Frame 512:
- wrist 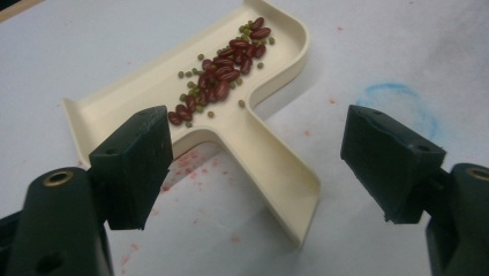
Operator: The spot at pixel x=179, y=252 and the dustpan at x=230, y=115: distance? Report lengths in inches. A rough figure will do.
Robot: 4 in
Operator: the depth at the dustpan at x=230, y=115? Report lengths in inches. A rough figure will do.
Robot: 7 in
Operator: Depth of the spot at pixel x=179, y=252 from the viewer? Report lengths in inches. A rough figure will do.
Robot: 5 in
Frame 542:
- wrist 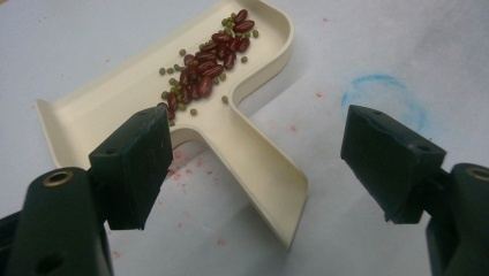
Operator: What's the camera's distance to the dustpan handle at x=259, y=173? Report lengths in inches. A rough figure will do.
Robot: 6 in
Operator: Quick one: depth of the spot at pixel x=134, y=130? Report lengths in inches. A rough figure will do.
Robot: 3 in
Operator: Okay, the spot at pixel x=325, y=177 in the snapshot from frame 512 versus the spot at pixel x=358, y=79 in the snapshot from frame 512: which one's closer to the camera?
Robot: the spot at pixel x=325, y=177 in the snapshot from frame 512
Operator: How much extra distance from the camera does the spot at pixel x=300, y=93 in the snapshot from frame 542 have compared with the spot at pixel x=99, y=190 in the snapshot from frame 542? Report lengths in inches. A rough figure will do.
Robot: 4 in
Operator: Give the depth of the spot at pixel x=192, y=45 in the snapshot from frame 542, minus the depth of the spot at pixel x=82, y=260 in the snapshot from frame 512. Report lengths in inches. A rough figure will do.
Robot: 6 in
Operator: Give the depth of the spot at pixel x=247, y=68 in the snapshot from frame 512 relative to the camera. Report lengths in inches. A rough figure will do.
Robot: 7 in
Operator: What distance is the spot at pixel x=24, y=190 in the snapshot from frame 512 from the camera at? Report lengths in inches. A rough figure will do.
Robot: 7 in
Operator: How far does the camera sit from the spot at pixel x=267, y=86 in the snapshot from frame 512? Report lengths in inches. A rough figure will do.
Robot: 7 in
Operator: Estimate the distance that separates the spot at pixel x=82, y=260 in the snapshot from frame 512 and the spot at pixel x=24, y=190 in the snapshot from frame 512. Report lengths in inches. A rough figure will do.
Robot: 7 in
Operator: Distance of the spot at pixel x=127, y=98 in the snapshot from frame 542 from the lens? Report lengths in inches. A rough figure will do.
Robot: 7 in
